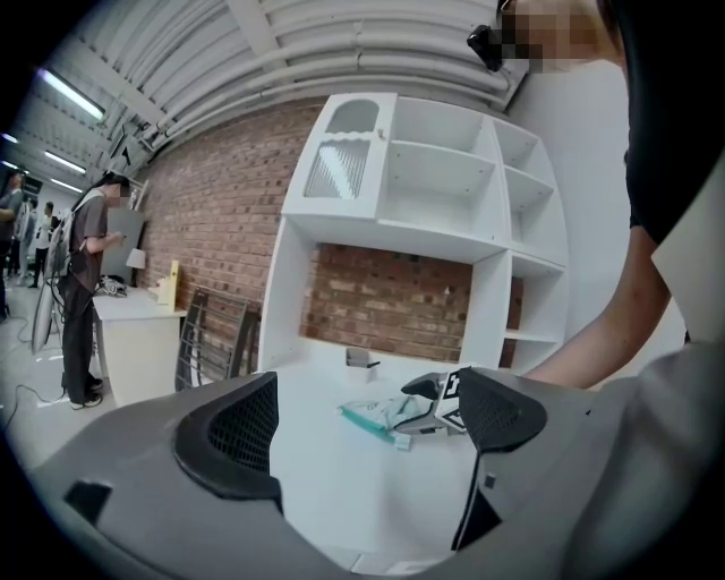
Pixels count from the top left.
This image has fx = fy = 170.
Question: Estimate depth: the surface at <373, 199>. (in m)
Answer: 0.453

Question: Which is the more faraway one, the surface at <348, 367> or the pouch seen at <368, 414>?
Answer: surface at <348, 367>

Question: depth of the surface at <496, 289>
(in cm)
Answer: 47.0

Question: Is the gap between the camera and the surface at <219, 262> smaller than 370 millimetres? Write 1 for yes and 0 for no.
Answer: 0

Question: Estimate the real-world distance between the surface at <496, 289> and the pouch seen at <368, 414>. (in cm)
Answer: 50.8

